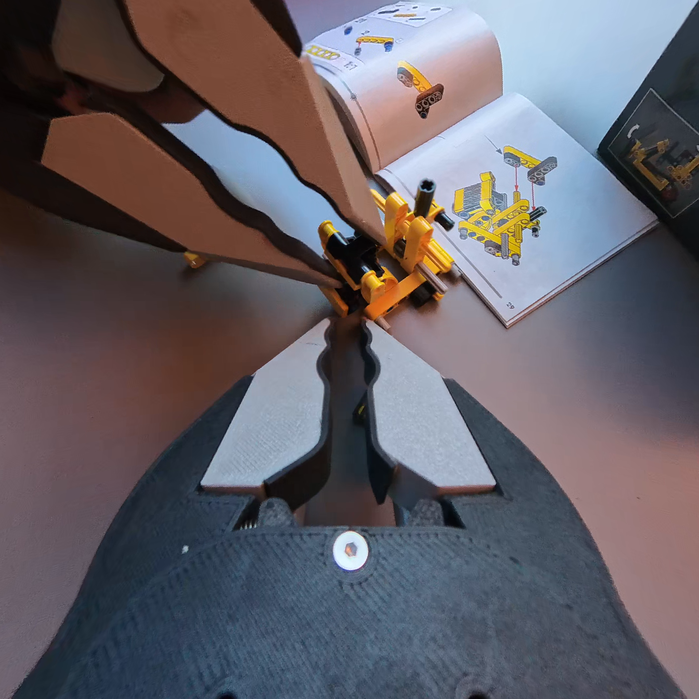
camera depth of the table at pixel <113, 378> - 6.3 inches
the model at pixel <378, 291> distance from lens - 4.9 inches
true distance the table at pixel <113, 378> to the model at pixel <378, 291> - 5.9 inches
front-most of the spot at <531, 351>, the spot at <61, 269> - the spot at <531, 351>
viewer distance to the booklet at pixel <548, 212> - 6.4 inches
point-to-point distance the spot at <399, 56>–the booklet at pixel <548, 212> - 4.8 inches
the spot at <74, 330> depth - 6.7 inches
